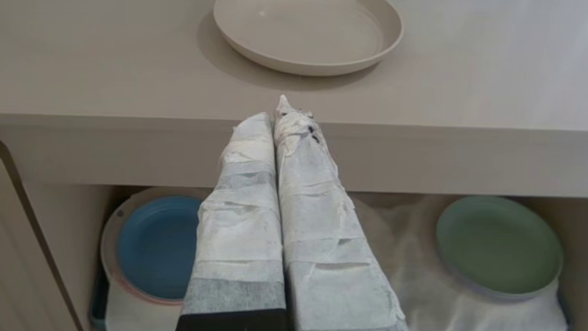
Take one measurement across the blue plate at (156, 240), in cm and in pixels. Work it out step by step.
Actual span ~ 16.8 cm
Edges: (151, 295), (161, 198)
Span in pixels = sqrt((161 - 151)**2 + (295 - 198)**2) = 98 px
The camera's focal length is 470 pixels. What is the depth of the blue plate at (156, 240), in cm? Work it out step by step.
Depth = focal length * actual span / span in pixels = 470 * 16.8 / 98 = 80.6 cm
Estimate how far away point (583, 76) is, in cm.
47.3
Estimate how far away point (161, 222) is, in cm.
82.6
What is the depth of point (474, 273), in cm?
77.0
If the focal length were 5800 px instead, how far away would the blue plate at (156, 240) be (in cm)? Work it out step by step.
Depth = focal length * actual span / span in pixels = 5800 * 16.8 / 98 = 994.3 cm
